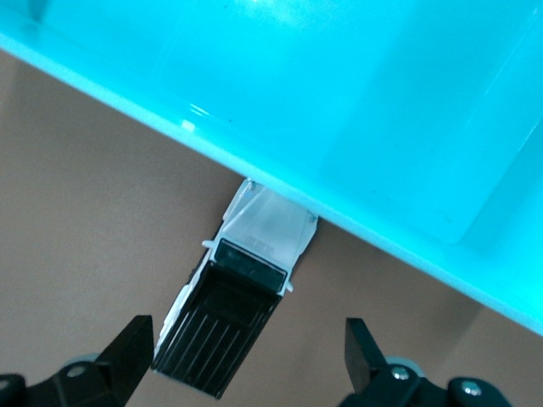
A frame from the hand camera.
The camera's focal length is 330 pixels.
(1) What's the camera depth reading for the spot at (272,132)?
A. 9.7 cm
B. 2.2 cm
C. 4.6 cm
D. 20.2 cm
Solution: D
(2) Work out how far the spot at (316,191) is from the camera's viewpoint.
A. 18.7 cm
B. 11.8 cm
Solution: A
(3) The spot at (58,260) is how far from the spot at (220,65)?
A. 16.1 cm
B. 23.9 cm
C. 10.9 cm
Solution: A
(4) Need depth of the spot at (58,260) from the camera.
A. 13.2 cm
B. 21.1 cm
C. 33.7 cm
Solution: B
